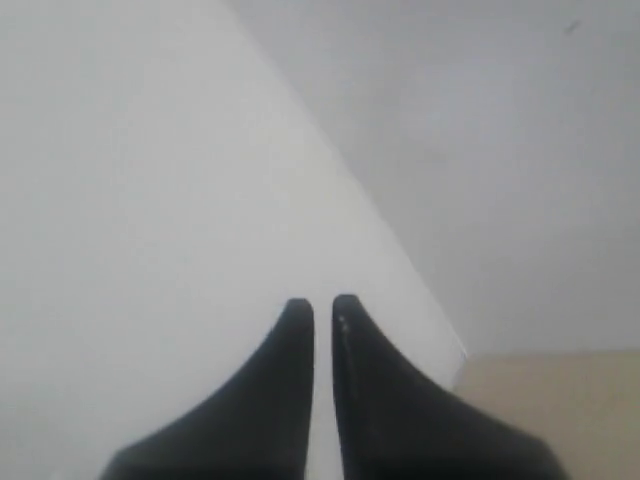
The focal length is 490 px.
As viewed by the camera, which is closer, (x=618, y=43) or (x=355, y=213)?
(x=618, y=43)

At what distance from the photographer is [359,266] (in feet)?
2.083

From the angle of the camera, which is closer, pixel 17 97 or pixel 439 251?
pixel 17 97

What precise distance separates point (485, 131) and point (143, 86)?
1.184 feet

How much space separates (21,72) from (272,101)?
265 millimetres

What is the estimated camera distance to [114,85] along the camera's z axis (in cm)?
44.9

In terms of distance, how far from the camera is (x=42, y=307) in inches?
14.60

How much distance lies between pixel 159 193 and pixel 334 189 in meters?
0.242

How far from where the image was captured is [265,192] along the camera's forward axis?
55.0 centimetres

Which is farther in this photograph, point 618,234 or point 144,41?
point 618,234

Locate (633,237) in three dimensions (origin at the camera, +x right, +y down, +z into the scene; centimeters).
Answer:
(34.7, 2.2, 54.7)

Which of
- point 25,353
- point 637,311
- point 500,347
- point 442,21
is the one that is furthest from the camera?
point 500,347

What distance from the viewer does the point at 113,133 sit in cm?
43.8

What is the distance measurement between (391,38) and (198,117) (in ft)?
0.728

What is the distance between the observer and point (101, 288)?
40.4cm

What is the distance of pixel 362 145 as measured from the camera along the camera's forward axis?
0.629 metres

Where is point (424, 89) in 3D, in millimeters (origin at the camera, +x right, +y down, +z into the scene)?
(118, -142, 549)

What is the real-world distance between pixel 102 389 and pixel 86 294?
7.5cm

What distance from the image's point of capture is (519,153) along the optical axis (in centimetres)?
54.7

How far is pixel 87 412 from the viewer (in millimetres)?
380

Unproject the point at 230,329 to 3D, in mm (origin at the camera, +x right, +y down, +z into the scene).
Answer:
(-86, 109, 482)

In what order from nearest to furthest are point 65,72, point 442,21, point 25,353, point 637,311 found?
point 25,353
point 65,72
point 442,21
point 637,311

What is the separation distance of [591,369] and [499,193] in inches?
10.97
